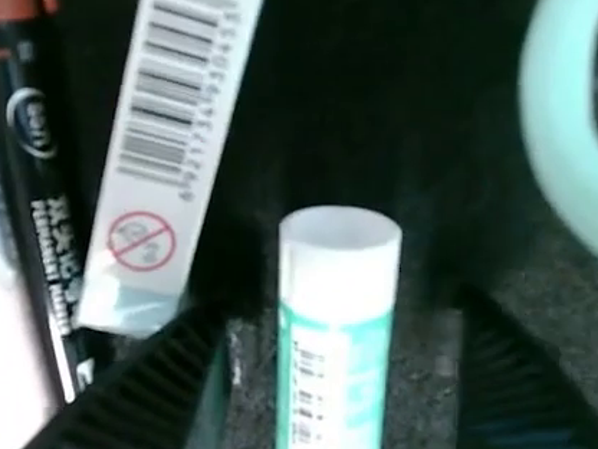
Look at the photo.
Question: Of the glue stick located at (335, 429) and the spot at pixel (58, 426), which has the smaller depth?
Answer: The spot at pixel (58, 426), it seems.

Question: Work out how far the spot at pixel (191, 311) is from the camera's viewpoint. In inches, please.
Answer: It's roughly 4.9 in from the lens.

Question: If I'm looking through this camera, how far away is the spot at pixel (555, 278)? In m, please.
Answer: That's 0.132 m.

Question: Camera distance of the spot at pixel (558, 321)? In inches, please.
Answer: 5.3 in, roughly.

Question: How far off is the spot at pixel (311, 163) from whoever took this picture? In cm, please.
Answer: Somewhere near 12.2 cm.

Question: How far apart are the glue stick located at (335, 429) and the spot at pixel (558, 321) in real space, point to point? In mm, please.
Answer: It's about 54 mm.

